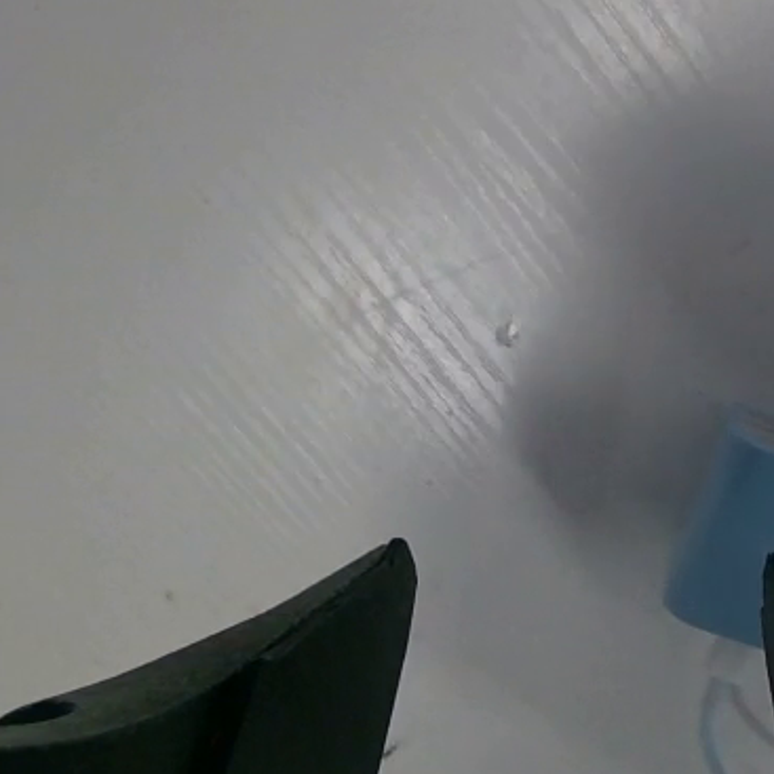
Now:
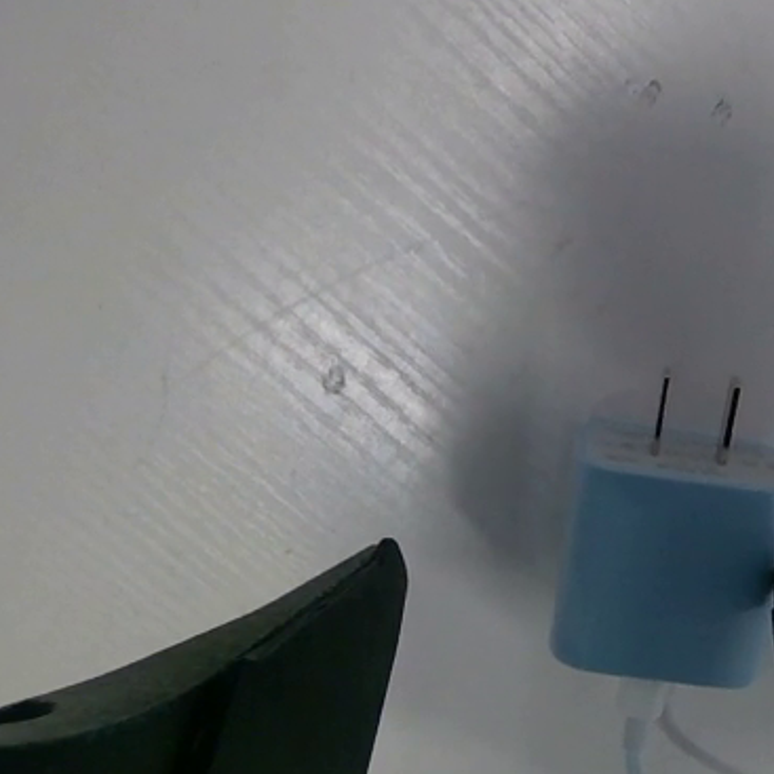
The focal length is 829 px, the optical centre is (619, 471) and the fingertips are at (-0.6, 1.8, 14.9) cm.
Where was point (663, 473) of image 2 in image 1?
out of view
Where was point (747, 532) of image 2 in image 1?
out of view
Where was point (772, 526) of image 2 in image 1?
out of view
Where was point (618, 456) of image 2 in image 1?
[765, 438]
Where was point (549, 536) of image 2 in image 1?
[655, 505]
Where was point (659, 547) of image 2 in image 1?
out of view
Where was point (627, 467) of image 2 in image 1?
[772, 448]
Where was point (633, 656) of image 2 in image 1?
[734, 621]
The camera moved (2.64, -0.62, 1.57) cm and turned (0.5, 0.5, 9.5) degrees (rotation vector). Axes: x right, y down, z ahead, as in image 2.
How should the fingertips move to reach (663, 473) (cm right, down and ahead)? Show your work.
Match in image 1: out of view, so can't triangulate
Depth by eye ≈ 14.2 cm
Right of the camera = (x − centre x) × depth ÷ focal length = (663 − 619) × 14.2 ÷ 829 = 0.8 cm
Down from the camera = (y − centre y) × depth ÷ focal length = (473 − 471) × 14.2 ÷ 829 = 0.0 cm
Offset = (right, down, depth) − fingertips = (0.8, 0.0, 14.2) − (-0.6, 1.8, 14.9) = (1.4, -1.8, -0.7) cm
Would closing now pinch that exact spot? maybe
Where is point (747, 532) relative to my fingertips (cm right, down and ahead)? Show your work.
Match in image 1: out of view, so can't triangulate
Depth by eye ≈ 14.4 cm
Right of the camera = (x − centre x) × depth ÷ focal length = (747 − 619) × 14.4 ÷ 829 = 2.2 cm
Down from the camera = (y − centre y) × depth ÷ focal length = (532 − 471) × 14.4 ÷ 829 = 1.1 cm
Offset = (right, down, depth) − fingertips = (2.2, 1.1, 14.4) − (-0.6, 1.8, 14.9) = (2.8, -0.7, -0.5) cm
Would closing now pinch that exact spot? maybe
